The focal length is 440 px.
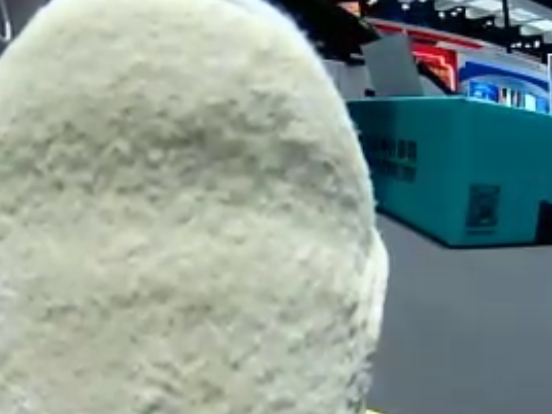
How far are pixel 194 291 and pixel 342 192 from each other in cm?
2.4

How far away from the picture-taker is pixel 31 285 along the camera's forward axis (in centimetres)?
4.5

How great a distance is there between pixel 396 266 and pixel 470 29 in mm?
6891

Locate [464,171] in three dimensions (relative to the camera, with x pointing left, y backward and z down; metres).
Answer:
(-0.181, -0.387, -0.035)

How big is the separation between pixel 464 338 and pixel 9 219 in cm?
24.1

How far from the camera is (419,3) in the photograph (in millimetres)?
5705

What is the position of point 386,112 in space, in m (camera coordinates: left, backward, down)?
(-0.140, -0.523, -0.117)

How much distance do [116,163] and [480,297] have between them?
298 millimetres

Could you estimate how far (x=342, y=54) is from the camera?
2685mm

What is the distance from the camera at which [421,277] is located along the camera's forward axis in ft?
1.064

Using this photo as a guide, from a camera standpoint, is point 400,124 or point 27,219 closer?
point 27,219

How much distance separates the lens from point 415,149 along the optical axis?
464 millimetres

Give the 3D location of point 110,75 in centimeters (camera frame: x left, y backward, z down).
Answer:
(1.9, -4.8, -1.6)

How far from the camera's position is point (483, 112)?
377 millimetres

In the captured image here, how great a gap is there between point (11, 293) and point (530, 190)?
0.478 meters

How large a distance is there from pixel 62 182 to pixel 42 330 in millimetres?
18

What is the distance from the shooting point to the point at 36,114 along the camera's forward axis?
46 mm

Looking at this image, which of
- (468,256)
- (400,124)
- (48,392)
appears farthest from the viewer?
(400,124)

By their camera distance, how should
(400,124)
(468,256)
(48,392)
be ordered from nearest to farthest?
(48,392), (468,256), (400,124)

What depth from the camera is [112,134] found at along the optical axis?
0.048 metres

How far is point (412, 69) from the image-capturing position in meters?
0.794

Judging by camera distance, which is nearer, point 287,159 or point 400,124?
point 287,159

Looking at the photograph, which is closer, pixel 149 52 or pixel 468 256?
pixel 149 52
